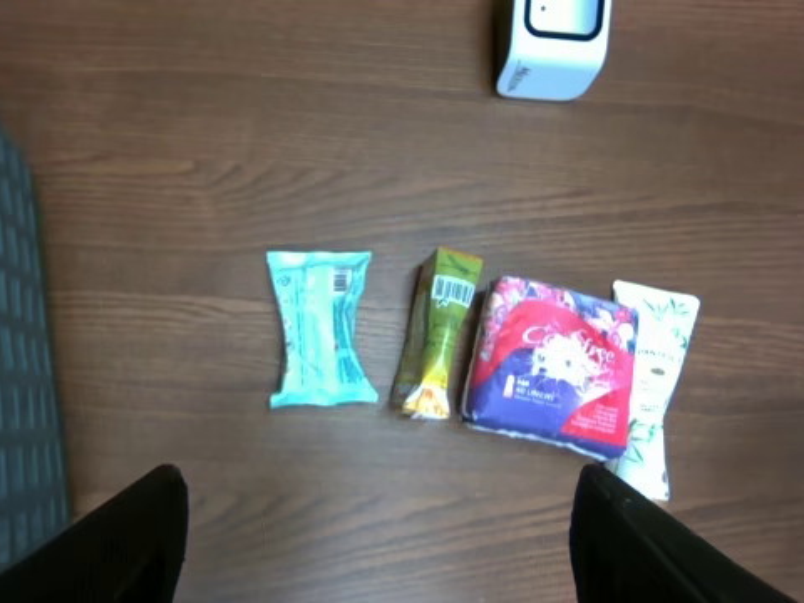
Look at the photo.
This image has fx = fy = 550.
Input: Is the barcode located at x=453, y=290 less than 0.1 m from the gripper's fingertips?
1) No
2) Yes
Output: 1
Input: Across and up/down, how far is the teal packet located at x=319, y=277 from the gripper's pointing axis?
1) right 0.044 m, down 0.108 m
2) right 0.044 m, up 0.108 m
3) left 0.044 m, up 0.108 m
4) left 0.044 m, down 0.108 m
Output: 4
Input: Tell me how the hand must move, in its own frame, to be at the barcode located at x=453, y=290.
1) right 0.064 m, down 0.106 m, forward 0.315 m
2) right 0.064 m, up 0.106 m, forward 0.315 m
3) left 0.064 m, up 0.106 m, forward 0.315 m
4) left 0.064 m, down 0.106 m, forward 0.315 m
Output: 1
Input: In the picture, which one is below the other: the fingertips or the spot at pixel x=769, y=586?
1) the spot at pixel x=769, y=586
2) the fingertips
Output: 1
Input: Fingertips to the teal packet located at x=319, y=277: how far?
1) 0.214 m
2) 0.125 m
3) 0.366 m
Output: 3
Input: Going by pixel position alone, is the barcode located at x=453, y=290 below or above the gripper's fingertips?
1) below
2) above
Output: 2
